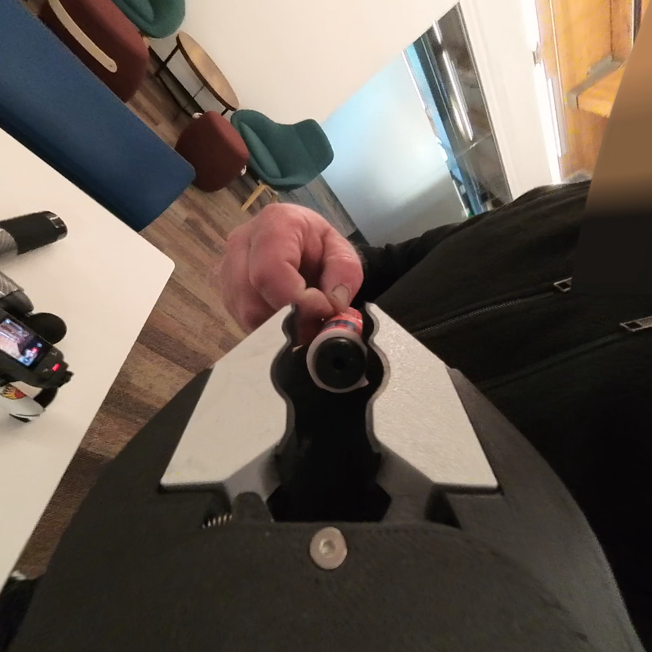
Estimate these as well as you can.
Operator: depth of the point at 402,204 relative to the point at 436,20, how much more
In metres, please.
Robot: 1.15 meters
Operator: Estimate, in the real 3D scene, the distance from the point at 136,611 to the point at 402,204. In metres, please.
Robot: 4.30 meters
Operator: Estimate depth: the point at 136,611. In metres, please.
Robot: 0.04 meters
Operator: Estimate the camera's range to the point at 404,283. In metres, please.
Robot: 0.31 meters
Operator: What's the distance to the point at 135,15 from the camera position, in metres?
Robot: 2.14 meters
